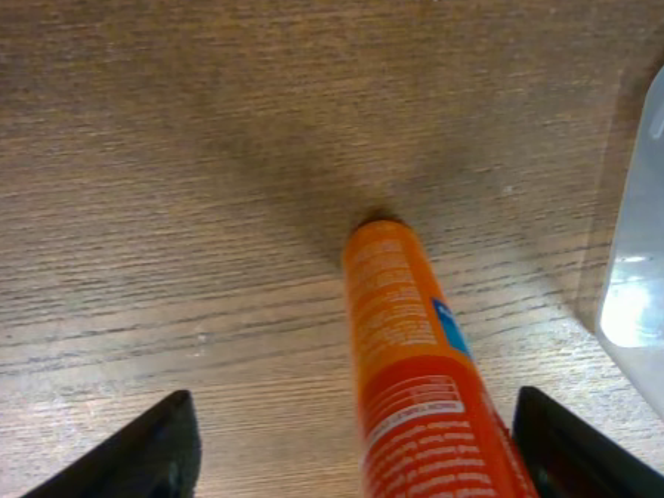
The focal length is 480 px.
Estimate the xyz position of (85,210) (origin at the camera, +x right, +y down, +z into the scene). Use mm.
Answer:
(-78, -12, 157)

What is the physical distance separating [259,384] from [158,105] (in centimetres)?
10.6

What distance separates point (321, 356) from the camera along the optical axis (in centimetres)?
18.2

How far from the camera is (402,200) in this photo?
158 millimetres

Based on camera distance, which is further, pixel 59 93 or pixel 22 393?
pixel 22 393

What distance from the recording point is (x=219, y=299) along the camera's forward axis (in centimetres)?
17.1

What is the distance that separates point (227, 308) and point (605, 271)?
138 mm

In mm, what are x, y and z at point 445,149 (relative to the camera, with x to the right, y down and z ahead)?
(37, -32, 152)

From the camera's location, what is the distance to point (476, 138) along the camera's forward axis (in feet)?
0.49

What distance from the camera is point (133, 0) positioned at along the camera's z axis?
133 mm

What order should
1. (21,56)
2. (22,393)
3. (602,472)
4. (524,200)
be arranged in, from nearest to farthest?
(602,472) < (21,56) < (524,200) < (22,393)

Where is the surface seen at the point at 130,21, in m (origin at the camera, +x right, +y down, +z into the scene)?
(-0.056, -0.063, 0.136)

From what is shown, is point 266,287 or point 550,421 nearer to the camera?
point 550,421

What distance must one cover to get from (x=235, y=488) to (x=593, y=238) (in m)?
0.18

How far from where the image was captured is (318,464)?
0.671ft

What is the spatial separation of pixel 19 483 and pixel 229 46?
0.19 meters

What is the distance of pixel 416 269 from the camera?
0.13 metres

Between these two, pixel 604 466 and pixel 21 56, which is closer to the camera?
pixel 604 466

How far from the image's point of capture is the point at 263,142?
150 millimetres

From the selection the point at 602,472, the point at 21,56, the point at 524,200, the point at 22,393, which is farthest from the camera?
the point at 22,393

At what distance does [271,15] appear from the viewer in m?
0.14

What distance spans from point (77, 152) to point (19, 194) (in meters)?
0.02

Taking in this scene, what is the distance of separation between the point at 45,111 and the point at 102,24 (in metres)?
0.03
